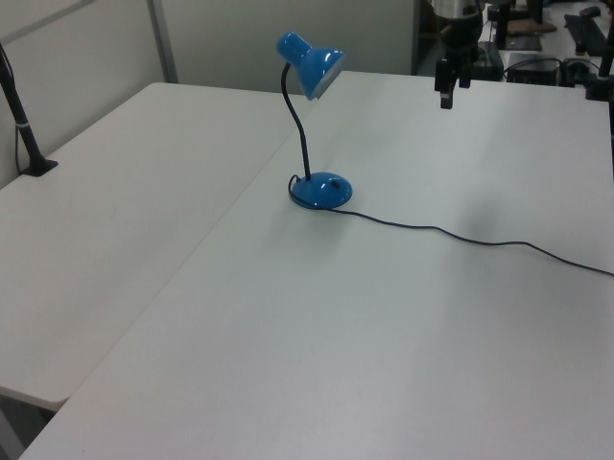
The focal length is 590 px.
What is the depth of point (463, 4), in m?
0.986
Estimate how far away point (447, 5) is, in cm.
99.6
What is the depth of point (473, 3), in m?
0.987
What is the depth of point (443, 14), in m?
1.012
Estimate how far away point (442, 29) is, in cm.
103.8
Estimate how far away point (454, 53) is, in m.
1.048
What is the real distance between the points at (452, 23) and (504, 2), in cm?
15.9
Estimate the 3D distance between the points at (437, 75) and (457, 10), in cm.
11.4
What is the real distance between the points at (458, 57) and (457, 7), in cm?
9.8
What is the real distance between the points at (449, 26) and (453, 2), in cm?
4.7
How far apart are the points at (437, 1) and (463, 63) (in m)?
0.124
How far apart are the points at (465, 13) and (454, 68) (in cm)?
10.4
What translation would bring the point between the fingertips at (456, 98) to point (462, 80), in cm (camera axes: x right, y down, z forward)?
1.8, -4.0, 1.8
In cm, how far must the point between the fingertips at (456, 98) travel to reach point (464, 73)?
5.4
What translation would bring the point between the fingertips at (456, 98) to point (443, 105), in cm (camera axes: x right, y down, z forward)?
-3.4, 2.3, -4.0
